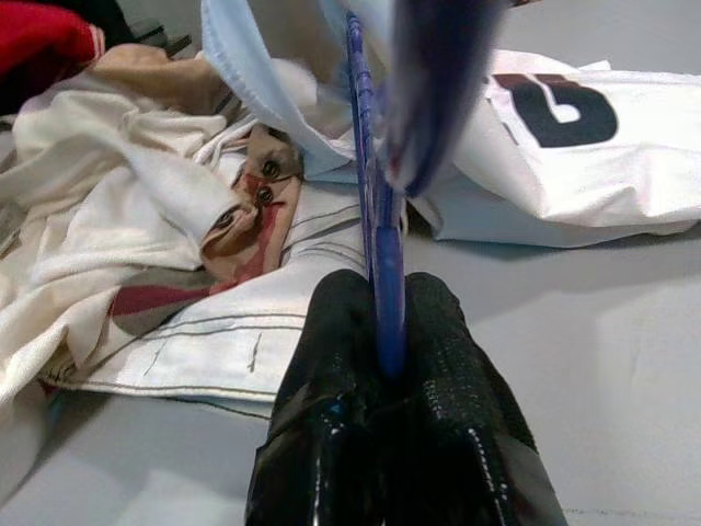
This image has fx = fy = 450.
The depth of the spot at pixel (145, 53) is 13.4 inches.
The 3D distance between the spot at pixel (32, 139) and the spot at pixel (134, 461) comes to 8.9 inches.
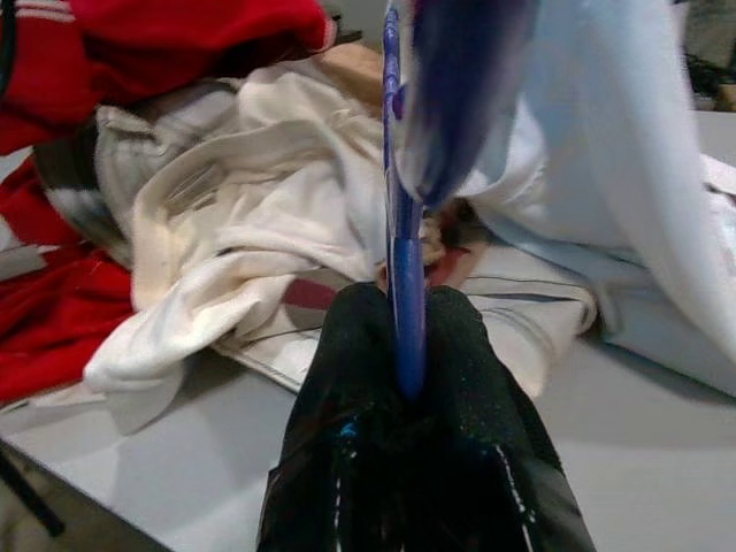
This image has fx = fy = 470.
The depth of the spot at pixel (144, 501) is 6.8 inches.
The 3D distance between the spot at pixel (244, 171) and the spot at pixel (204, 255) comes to 2.5 inches.
